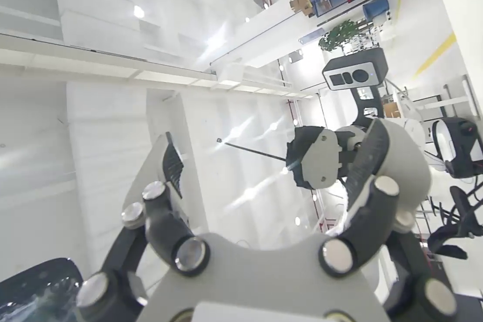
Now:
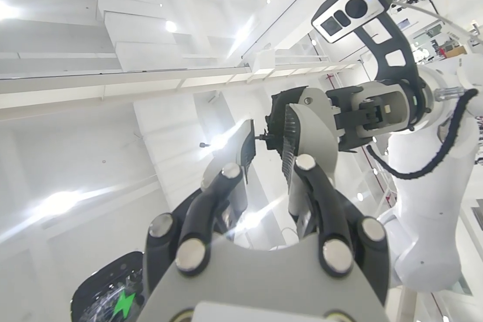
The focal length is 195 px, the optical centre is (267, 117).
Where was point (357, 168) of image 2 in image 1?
[299, 194]
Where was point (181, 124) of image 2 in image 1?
[123, 119]
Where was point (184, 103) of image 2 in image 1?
[133, 96]
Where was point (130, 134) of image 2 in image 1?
[52, 118]
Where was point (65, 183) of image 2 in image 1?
out of view
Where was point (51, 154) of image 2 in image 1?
out of view
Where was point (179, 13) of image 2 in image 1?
[152, 1]
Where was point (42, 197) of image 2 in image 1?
out of view
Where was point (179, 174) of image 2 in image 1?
[107, 175]
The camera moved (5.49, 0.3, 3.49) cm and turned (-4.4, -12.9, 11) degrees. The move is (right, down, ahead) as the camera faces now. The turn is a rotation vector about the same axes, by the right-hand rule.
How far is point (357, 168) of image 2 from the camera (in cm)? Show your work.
Match in image 1: (299, 194)
Lens distortion: small
Without the rotation = (299, 194) rotated by (4.4, 12.9, -11) degrees = (359, 170)
Disparity in x = 359 - 357 = 2 px, too small to triangulate
Depth by eye ≈ 651.9 cm
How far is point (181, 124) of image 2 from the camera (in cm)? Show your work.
Match in image 1: (123, 119)
Lens distortion: small
Without the rotation = (123, 119) rotated by (4.4, 12.9, -11) degrees = (183, 125)
Disparity in x = 183 - 181 = 2 px, too small to triangulate
Depth by eye ≈ 515.2 cm
